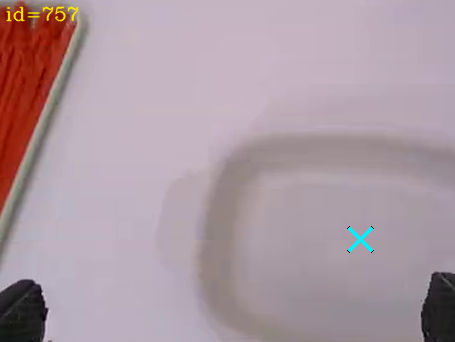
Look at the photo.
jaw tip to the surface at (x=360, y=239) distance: 235mm.
